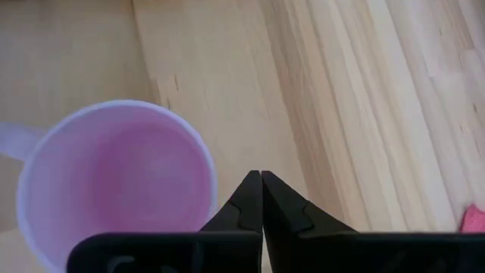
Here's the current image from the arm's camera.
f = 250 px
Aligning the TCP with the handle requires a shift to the left.
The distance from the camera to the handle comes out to 18.7 cm.
